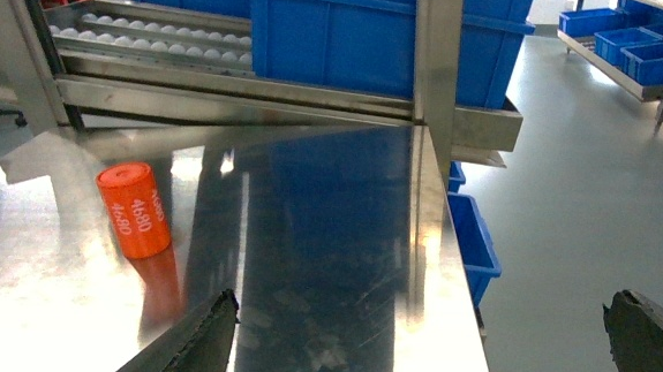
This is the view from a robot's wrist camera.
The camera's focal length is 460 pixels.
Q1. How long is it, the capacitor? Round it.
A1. 9cm.

